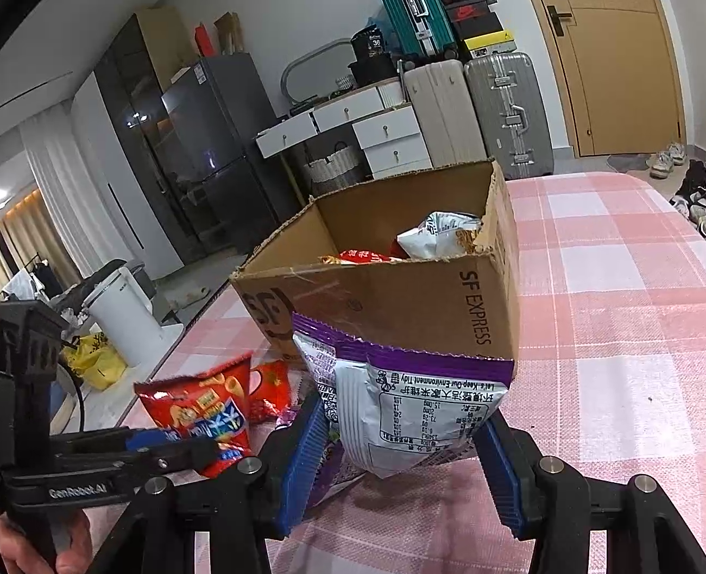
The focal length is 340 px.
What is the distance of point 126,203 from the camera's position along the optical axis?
253.9 cm

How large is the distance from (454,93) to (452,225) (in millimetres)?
1680

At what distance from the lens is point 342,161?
76.13 inches

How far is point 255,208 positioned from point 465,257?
7.150ft

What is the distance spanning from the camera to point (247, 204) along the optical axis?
2.143 m

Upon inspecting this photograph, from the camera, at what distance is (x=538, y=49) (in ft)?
4.954

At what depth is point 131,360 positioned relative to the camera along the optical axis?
70.4 cm

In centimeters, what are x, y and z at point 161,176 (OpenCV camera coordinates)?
(-157.2, -92.0, 228.7)

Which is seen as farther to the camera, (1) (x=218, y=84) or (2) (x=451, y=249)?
(1) (x=218, y=84)

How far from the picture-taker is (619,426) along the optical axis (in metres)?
0.122

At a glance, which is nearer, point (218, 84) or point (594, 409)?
point (594, 409)

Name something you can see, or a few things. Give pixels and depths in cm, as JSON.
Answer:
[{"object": "purple-and-white bag", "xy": [411, 405], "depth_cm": 9.2}]

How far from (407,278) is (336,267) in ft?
0.133

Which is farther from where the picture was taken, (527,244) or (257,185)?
(257,185)

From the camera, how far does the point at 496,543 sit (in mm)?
107

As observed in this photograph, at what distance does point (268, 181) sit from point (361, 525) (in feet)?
7.153

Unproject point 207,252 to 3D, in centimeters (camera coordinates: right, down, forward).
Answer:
(-122.2, -30.9, 260.9)

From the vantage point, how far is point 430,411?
91mm
